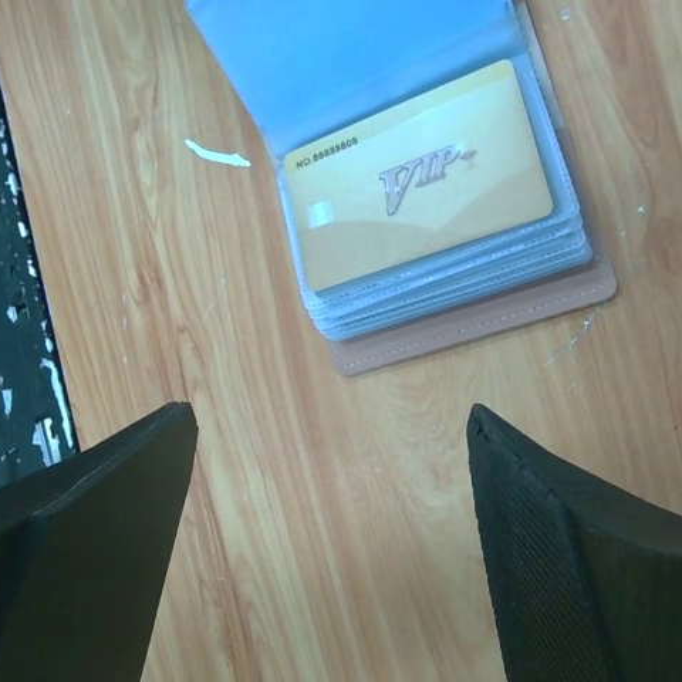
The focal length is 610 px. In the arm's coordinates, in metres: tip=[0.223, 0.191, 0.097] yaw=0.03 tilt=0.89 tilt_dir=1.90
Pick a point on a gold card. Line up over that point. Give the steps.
Gold card: pixel (418, 181)
Going straight down, the gripper lands at: (409, 385)
Gap right in the picture ≈ 0.008 m
Gap up in the picture ≈ 0.070 m
Picture right, in the arm's axes = (cos(yaw), sin(yaw)) = (cos(0.03), sin(0.03)) = (1.000, 0.030)
Picture up, in the arm's axes = (-sin(yaw), cos(yaw)) = (-0.030, 1.000)
Move = gap right × picture right + gap up × picture up = 0.008 × (1.000, 0.030) + 0.070 × (-0.030, 1.000) = (0.006, 0.070) m
New position = tip + move = (0.223, 0.191) + (0.006, 0.070) = (0.229, 0.261) m
Distance to move = √(0.006² + 0.070²) = 0.070 m
Lined up already (within 0.02 m)? 0.070 ≥ 0.02, so no
